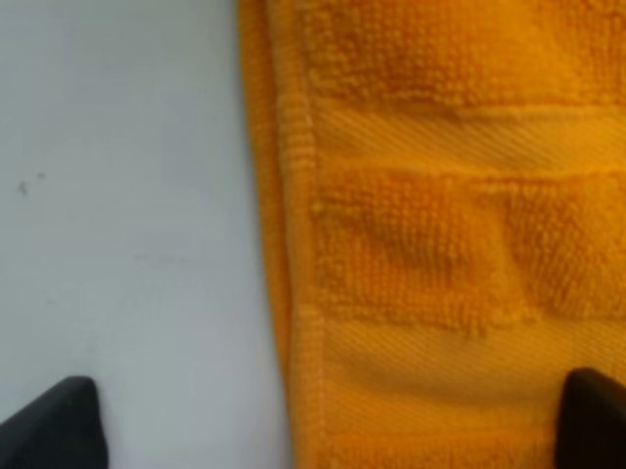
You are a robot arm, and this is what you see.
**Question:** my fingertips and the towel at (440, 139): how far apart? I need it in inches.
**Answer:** 2.2

